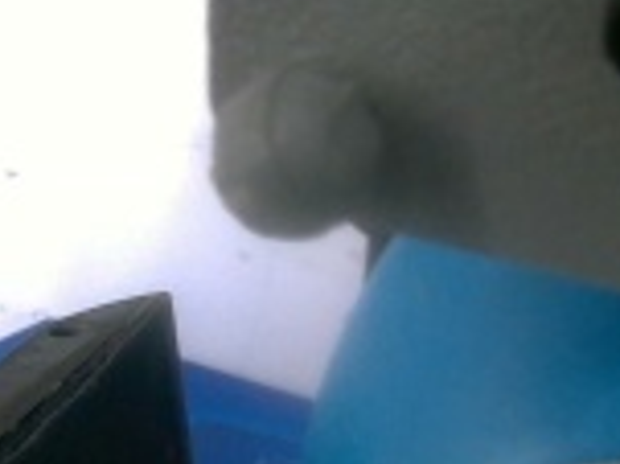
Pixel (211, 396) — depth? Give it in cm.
It's roughly 36.8 cm from the lens.
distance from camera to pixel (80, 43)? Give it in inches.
Approximately 15.0 in.
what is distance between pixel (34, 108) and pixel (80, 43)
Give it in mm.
approx 34 mm
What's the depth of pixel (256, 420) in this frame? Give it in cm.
I'd estimate 35.3 cm.
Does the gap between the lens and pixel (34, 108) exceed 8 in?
yes
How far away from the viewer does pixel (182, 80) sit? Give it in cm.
That's 37.3 cm.
